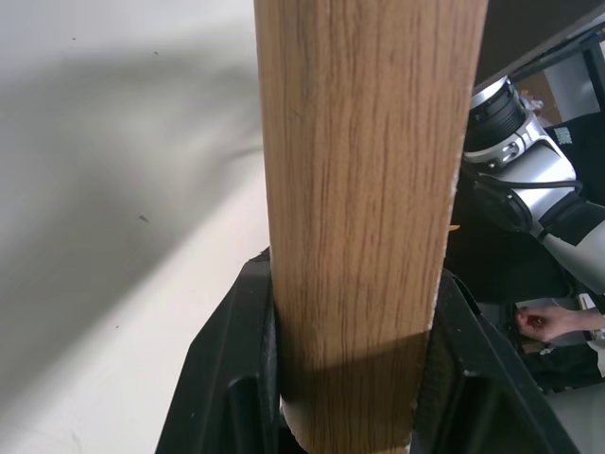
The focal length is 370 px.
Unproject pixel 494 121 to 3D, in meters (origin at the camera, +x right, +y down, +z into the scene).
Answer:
(0.150, -0.082, 0.285)

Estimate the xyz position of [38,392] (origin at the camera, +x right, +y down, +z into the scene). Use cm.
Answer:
(-11.7, 7.4, 16.4)

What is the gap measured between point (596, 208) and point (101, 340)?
1.227 feet

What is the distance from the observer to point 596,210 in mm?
305

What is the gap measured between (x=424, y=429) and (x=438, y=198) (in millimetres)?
43

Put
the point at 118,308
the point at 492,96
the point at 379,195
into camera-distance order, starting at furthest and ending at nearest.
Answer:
the point at 492,96 > the point at 118,308 > the point at 379,195

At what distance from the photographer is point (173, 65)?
0.281 metres

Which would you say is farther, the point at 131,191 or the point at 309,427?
the point at 131,191

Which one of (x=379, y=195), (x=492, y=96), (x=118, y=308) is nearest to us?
(x=379, y=195)

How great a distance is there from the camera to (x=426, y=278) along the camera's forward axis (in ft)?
0.204

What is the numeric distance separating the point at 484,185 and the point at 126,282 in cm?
29.4

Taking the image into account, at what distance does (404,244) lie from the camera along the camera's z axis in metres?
0.060

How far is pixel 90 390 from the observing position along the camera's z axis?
179 millimetres

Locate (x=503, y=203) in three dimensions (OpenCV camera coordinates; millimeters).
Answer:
(175, -21, 319)

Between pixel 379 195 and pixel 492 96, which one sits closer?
pixel 379 195

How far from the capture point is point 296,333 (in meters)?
0.068

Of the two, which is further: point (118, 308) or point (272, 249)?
point (118, 308)

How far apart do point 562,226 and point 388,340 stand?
0.324m

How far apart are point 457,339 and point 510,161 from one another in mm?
295

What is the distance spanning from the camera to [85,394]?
0.581 feet

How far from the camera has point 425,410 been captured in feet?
0.224

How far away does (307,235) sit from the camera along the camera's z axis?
0.060 m
